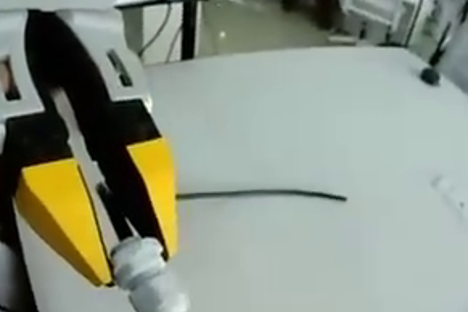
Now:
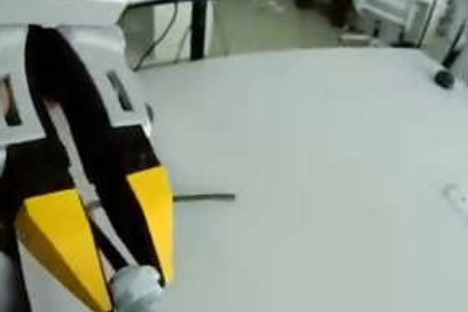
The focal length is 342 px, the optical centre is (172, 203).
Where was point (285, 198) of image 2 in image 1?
[277, 187]
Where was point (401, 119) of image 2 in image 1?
[387, 114]
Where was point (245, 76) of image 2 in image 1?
[235, 74]
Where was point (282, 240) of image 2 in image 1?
[276, 226]
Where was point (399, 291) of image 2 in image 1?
[391, 274]
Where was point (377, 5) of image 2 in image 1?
[363, 7]
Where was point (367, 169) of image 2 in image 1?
[356, 160]
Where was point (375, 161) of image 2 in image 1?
[363, 153]
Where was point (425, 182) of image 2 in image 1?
[412, 172]
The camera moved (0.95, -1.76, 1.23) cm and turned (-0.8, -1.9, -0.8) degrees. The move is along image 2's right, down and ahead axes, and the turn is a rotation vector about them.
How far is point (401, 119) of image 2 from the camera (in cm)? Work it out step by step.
Same point in image 1: (387, 114)
Lens distortion: too large to triangulate
Estimated depth ≈ 53.2 cm
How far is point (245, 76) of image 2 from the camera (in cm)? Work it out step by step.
Same point in image 1: (235, 74)
Lens distortion: too large to triangulate
Estimated depth ≈ 57.5 cm
